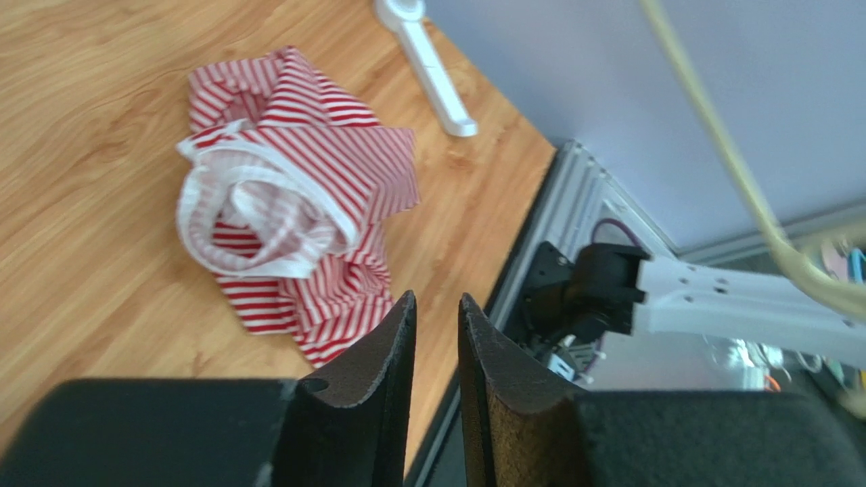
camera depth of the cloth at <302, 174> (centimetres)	33.2
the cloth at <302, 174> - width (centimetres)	19.6
